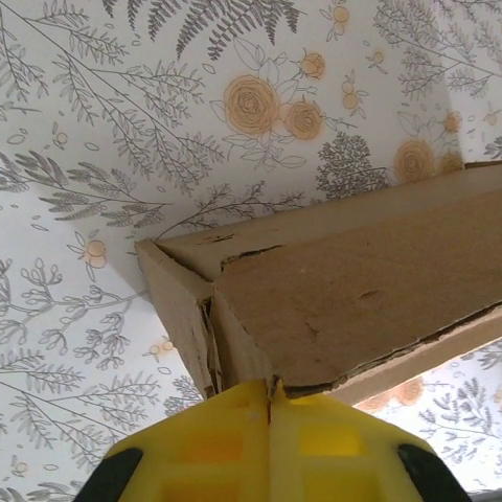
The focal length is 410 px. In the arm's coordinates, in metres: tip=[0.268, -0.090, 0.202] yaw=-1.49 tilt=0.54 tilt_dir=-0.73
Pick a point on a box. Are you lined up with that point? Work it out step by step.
Box: at (341, 324)
Where the gripper would land: (165, 295)
Offset right in the image ≈ 0.019 m
Offset up in the image ≈ 0.015 m, ignoring height (the point only appears below the landing spot because of the viewpoint)
Image right, in the arm's axes = (cos(yaw), sin(yaw)) = (cos(-1.49), sin(-1.49)) = (0.081, -0.997)
Image up, in the arm's axes = (-sin(yaw), cos(yaw)) = (0.997, 0.081)
Move = offset right · image right + offset up · image up = 0.019 · (0.081, -0.997) + 0.015 · (0.997, 0.081) = (0.016, -0.018) m
Target = tip + move = (0.268, -0.090) + (0.016, -0.018) = (0.284, -0.108) m
Distance to move = √(0.016² + (-0.018)²) = 0.024 m
Lined up (within 0.02 m)? 0.024 ≥ 0.02, so no
